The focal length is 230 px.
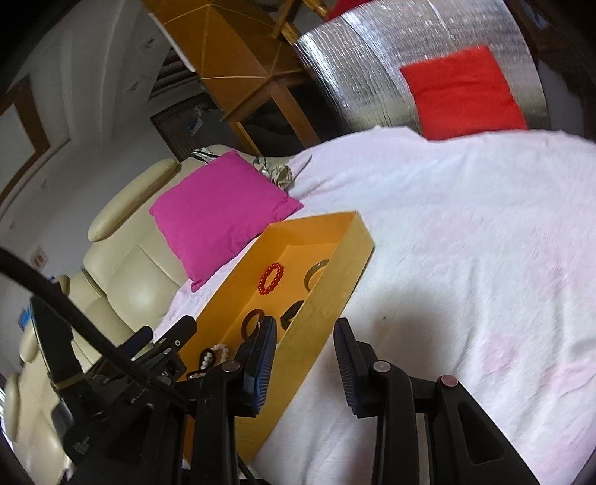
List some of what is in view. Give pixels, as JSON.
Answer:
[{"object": "black band", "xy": [292, 312]}]

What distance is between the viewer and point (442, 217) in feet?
0.925

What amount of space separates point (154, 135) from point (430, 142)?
15.151 ft

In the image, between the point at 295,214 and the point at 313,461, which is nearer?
the point at 313,461

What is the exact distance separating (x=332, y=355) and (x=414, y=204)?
0.272 m

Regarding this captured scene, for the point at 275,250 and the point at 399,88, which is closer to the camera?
the point at 275,250

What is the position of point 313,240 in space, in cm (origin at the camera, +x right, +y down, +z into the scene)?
(2.1, -4.0, 39.4)

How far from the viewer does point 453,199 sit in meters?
0.294

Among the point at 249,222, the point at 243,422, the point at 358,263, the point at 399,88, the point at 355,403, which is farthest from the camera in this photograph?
the point at 399,88

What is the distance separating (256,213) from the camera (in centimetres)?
60.7

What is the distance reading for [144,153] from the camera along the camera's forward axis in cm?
310.1

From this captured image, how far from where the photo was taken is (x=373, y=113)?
0.847 meters

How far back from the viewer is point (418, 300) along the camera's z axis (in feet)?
0.727

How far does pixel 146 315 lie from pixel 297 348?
2.067ft

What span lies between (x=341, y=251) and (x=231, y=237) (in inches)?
16.06

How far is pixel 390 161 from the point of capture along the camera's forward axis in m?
0.521

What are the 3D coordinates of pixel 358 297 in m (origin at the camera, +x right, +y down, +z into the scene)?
(0.070, 0.041, 0.275)

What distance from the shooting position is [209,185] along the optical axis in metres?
0.635
